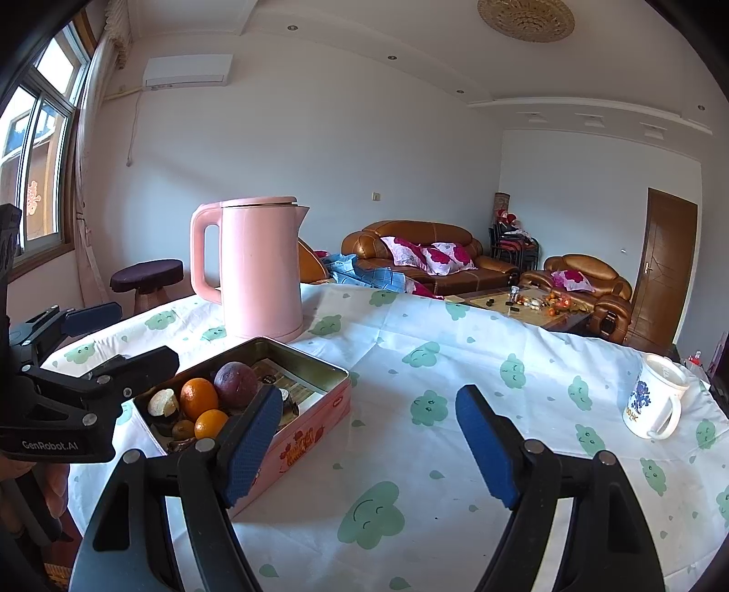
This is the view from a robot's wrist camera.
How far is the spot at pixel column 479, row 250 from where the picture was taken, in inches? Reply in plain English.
The z-distance from the camera to the spot at pixel column 479, row 250 is 140.9 in.

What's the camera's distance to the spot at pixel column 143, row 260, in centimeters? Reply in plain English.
The distance from the camera to the spot at pixel column 143, row 260 is 177.3 cm.

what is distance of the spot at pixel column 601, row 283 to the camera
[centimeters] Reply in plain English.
From the lens, the spot at pixel column 601, row 283 is about 258.9 cm away.

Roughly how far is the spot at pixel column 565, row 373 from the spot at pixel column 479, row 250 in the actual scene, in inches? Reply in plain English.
The spot at pixel column 565, row 373 and the spot at pixel column 479, row 250 sit about 141.2 in from each other.

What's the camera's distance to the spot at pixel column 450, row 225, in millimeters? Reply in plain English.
Seen from the camera, the spot at pixel column 450, row 225 lies at a depth of 3427 mm.

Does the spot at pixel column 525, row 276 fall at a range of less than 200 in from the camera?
yes

